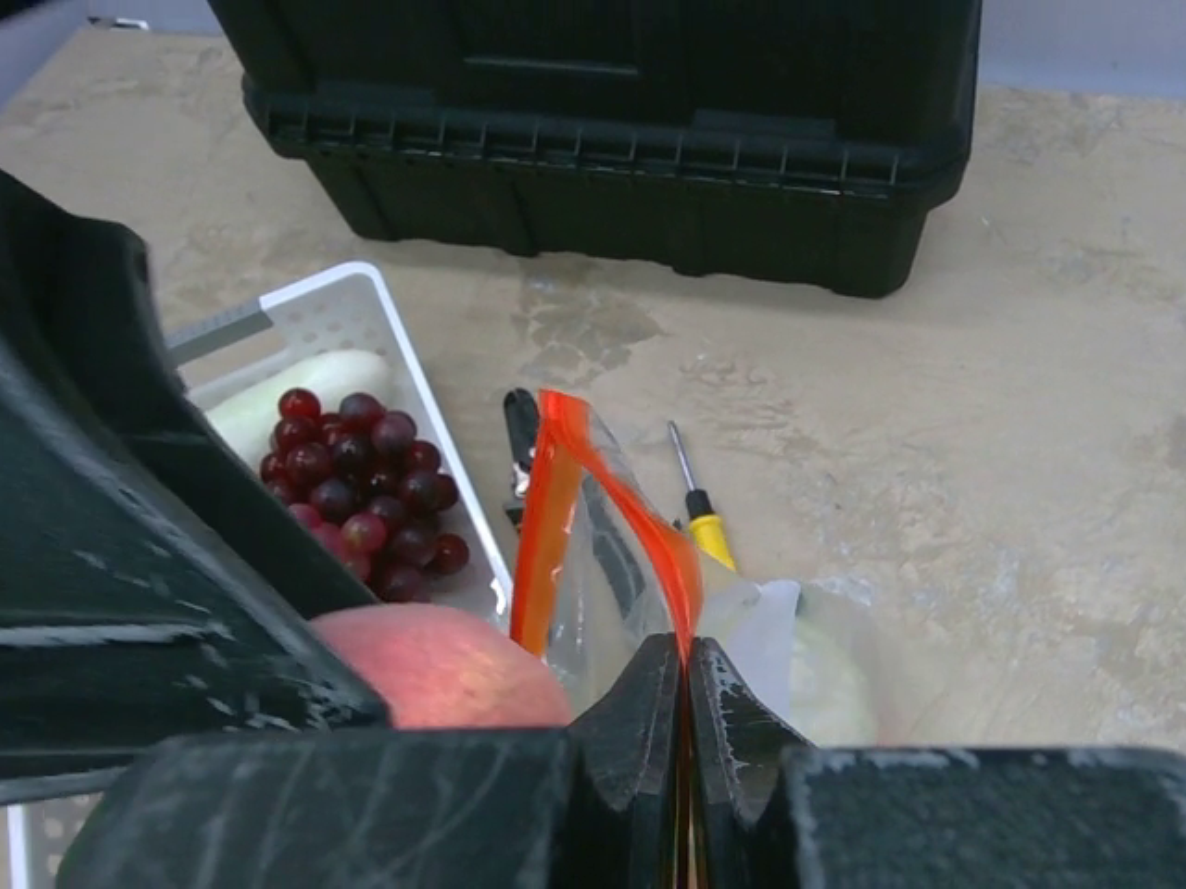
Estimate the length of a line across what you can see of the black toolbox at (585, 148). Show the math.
Physical size ≈ 39.9 cm
Opposite edges: (273, 148), (968, 148)
Apparent size = 968 − 273 = 695 px
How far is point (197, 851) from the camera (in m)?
0.030
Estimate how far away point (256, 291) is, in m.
0.552
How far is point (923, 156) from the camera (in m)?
0.399
